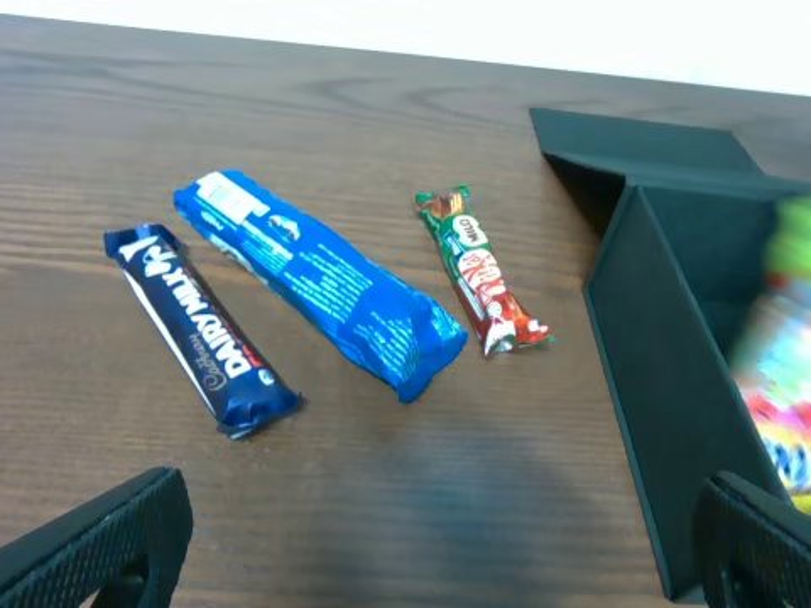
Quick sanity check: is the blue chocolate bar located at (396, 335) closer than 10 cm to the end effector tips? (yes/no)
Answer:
no
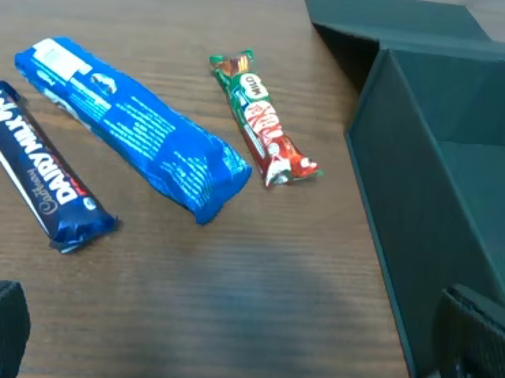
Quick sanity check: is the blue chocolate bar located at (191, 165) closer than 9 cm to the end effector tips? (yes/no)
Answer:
no
